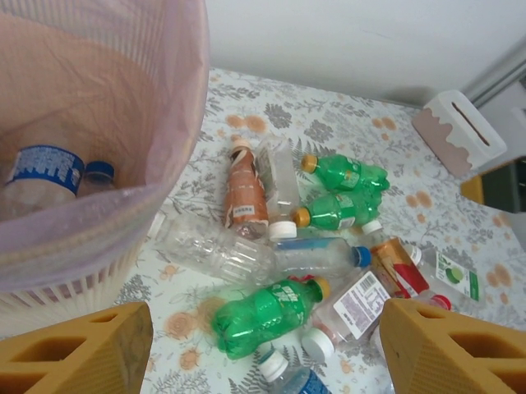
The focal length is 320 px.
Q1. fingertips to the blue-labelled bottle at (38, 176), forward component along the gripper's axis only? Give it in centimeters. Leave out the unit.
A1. 19.8

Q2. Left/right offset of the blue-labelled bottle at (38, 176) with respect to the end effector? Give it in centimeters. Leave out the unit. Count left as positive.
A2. +20.5

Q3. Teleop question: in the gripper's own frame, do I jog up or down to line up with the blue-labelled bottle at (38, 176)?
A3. down

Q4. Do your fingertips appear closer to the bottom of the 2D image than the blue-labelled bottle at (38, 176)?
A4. yes

